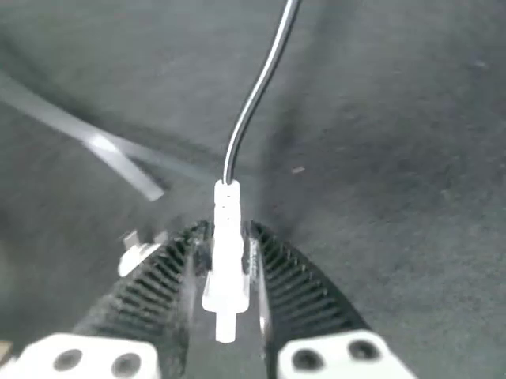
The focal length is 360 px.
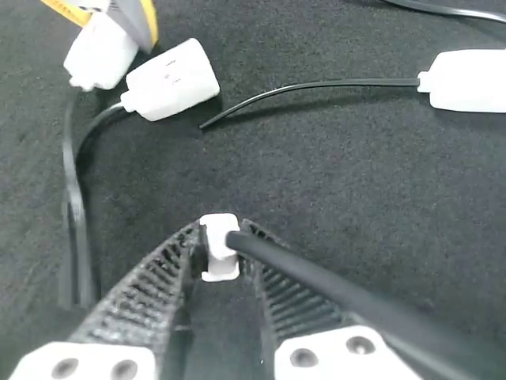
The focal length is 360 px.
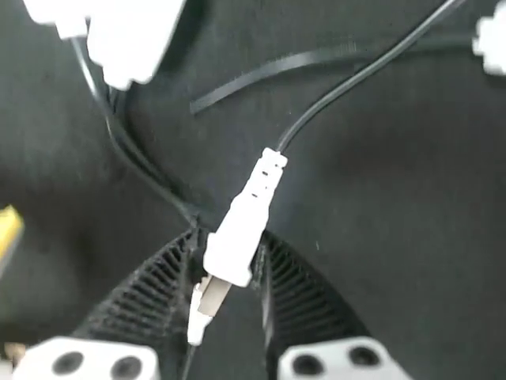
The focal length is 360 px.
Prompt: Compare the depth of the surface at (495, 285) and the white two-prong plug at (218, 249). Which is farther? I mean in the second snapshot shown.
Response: the surface at (495, 285)

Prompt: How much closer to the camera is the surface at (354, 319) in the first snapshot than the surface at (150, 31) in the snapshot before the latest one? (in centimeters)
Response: 12.3 cm

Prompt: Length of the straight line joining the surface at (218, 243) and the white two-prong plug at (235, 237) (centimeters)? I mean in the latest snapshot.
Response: 0.7 cm

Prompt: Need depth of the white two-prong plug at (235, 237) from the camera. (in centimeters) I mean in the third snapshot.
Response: 12.2 cm

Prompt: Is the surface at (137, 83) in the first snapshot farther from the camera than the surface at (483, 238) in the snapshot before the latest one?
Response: no

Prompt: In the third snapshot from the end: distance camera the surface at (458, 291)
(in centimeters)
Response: 16.7 cm

